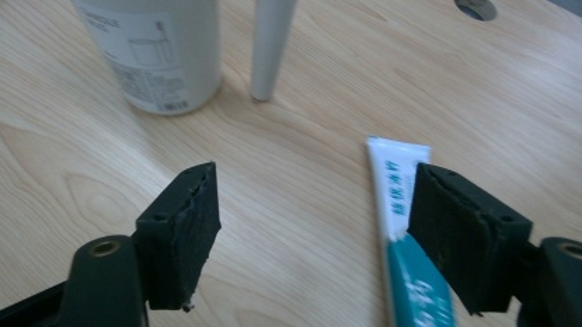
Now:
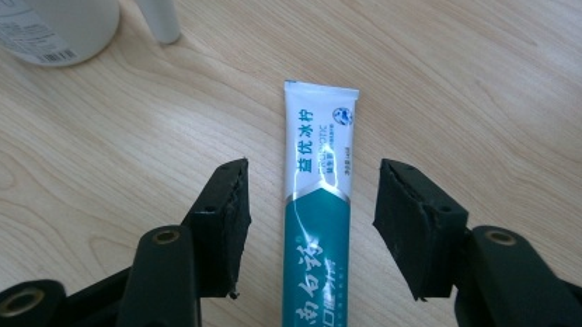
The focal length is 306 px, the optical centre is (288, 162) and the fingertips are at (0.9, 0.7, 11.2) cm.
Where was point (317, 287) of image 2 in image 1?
[433, 324]
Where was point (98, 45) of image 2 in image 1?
[204, 100]
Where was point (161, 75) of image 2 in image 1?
[257, 127]
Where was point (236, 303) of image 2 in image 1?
out of view
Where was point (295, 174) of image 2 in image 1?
[390, 218]
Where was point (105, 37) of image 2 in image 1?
[210, 93]
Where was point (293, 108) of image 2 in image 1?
[380, 159]
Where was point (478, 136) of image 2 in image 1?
[531, 191]
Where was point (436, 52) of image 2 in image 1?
[483, 120]
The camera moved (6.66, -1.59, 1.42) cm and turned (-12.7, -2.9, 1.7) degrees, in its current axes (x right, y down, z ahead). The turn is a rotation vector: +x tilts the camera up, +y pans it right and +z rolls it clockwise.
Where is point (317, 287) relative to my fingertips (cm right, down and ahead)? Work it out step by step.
In image 1: (433, 324)
Lens distortion: small
Corrected for the turn = (433, 324) rotated by (12.7, 2.9, -1.7) degrees = (443, 244)
Disparity in x = 443 - 317 = 126 px
Pixels from centre = 443 - 288 = 155 px
Depth = (focal length * move right - pixels from centre * move ahead) / disparity = (306 * 6.66 - 155 * 1.42) / 126 = (2037.96 - 220.1) / 126 = 1817.86 / 126 = 14.4 cm
Right of the camera = (x - centre x) * depth / focal length = (317 - 288) * 14.4 / 306 = 1.4 cm
Down from the camera = (y - centre y) * depth / focal length = (287 - 162) * 14.4 / 306 = 5.9 cm
From the fingertips = (right, down, depth) - fingertips = (1.4, 5.9, 14.4) - (0.9, 0.7, 11.2) = (0.5, 5.2, 3.2) cm
Between the fingers? no
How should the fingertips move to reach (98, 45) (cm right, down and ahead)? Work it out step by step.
In image 1: (204, 100)
Lens distortion: small
Corrected for the turn = (204, 100) rotated by (12.7, 2.9, -1.7) degrees = (212, 29)
Disparity in x = 212 - 98 = 114 px
Pixels from centre = 212 - 288 = -76 px
Depth = (focal length * move right - pixels from centre * move ahead) / disparity = (306 * 6.66 - (-76) * 1.42) / 114 = (2037.96 - (-107.92)) / 114 = 2145.88 / 114 = 18.8 cm
Right of the camera = (x - centre x) * depth / focal length = (98 - 288) * 18.8 / 306 = -11.7 cm
Down from the camera = (y - centre y) * depth / focal length = (45 - 162) * 18.8 / 306 = -7.2 cm
From the fingertips = (right, down, depth) - fingertips = (-11.7, -7.2, 18.8) - (0.9, 0.7, 11.2) = (-12.6, -7.9, 7.6) cm
Between the fingers? no
